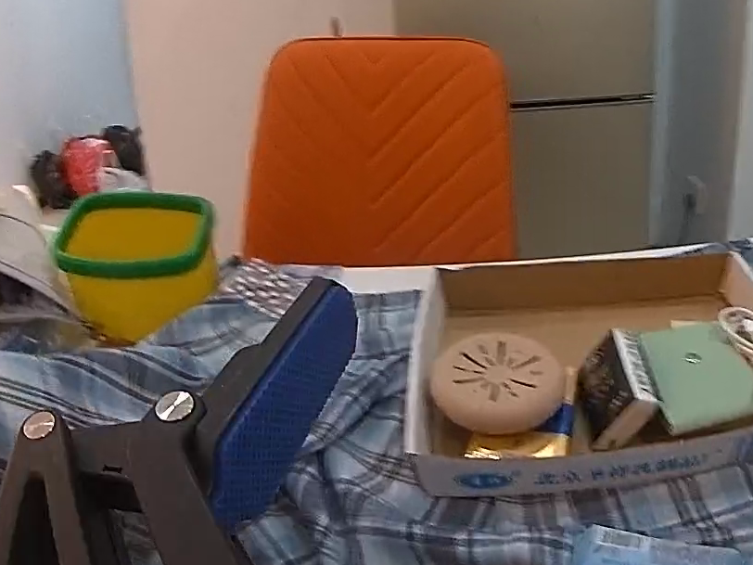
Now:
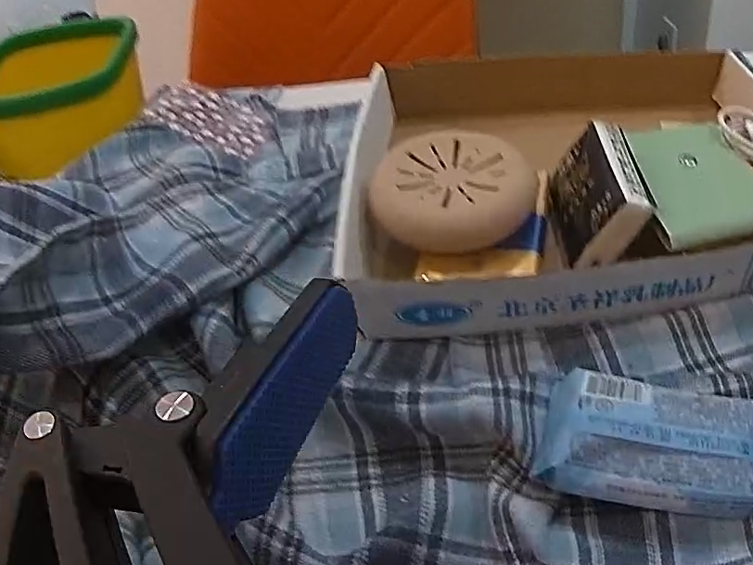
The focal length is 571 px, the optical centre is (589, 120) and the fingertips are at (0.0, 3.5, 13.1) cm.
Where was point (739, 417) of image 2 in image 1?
[716, 561]
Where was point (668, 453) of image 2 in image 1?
out of view
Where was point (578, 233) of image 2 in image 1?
[599, 418]
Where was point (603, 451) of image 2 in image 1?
out of view
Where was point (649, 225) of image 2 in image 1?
[655, 416]
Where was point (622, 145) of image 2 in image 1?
[636, 349]
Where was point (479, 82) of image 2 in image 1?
[518, 282]
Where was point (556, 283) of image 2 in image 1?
[580, 461]
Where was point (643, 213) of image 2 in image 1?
[650, 408]
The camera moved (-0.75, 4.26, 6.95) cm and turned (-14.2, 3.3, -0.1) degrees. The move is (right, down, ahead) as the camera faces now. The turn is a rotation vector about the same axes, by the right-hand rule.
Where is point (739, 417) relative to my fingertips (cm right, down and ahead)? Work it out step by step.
In image 1: (716, 561)
Lens distortion: too large to triangulate
Depth ≈ 17.3 cm
Right of the camera ≈ 5.2 cm
Down from the camera ≈ 10.3 cm
From the fingertips = (right, down, depth) - fingertips = (5.2, 10.3, 17.3) - (0.0, 3.5, 13.1) = (5.2, 6.8, 4.2) cm
Is that point where the fingertips would close? no
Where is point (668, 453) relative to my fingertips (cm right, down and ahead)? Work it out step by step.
In image 1: out of view, so can't triangulate
Depth ≈ 15.9 cm
Right of the camera ≈ 2.5 cm
Down from the camera ≈ 10.7 cm
From the fingertips = (right, down, depth) - fingertips = (2.5, 10.7, 15.9) - (0.0, 3.5, 13.1) = (2.5, 7.2, 2.8) cm
Is that point where the fingertips would close? no
